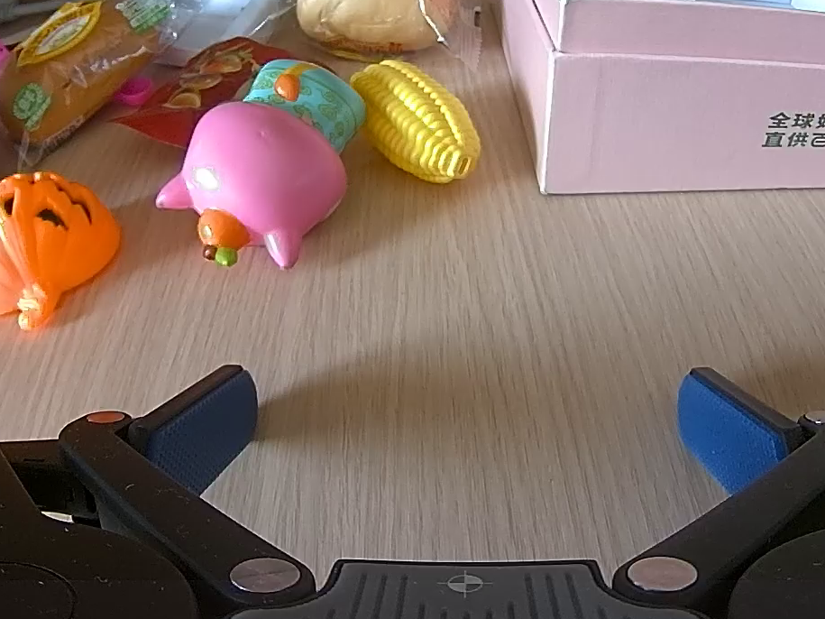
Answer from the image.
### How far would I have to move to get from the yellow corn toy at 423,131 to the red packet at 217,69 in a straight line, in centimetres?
roughly 10.3 cm

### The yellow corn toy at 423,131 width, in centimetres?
roughly 2.9 cm

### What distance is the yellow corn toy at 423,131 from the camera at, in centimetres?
roughly 20.3 cm

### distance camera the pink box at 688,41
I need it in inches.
roughly 7.2 in

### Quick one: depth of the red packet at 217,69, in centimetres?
roughly 25.1 cm

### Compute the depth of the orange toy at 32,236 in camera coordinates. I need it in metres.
roughly 0.163 m

